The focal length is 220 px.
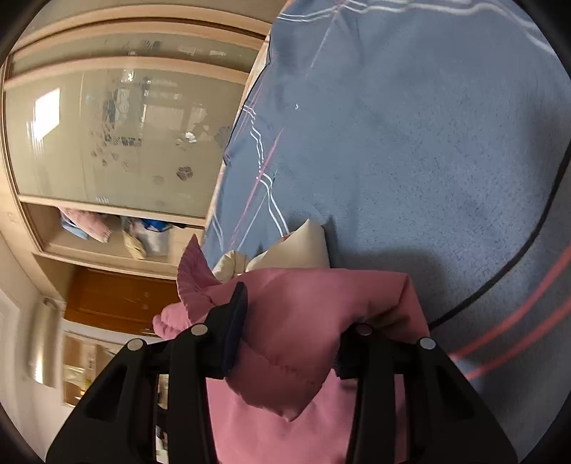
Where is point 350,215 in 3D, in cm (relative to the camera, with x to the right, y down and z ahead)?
(5.0, -1.3, 15.5)

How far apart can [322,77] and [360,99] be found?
0.289 feet

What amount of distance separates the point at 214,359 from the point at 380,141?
15.4cm

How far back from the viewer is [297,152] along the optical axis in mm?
248

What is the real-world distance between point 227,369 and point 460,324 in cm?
9.8

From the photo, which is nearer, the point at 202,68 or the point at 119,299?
the point at 202,68

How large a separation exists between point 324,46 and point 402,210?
240 millimetres

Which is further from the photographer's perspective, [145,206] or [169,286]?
[169,286]

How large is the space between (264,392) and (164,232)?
137.6cm

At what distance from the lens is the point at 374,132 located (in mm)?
136

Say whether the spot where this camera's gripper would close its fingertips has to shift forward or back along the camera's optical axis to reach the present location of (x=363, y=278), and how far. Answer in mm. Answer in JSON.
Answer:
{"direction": "back", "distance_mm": 35}

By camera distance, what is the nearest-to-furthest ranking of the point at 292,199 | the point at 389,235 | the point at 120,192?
the point at 389,235 → the point at 292,199 → the point at 120,192

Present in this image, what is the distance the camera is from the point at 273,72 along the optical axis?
0.381m

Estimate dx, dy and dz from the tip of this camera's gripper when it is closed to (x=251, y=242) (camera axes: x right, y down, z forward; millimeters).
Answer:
(-52, -20, 230)

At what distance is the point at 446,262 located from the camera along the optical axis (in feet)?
0.263

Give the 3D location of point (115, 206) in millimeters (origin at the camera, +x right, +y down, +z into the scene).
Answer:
(-898, -145, 929)

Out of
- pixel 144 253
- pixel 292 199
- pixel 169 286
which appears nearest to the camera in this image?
pixel 292 199

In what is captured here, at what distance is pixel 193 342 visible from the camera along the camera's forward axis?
0.068 metres

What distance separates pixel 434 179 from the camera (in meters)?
0.091

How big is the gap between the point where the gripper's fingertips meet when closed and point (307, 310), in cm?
3.6

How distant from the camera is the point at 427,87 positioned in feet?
0.291

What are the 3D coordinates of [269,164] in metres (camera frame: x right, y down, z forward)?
(-0.019, -0.107, 0.331)

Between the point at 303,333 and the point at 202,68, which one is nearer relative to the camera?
the point at 303,333

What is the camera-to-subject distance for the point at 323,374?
0.076 m

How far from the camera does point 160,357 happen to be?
0.065 m

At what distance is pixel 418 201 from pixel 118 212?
4.255 feet

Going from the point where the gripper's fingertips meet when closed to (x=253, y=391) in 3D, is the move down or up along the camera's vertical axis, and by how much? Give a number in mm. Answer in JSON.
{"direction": "down", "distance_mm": 30}
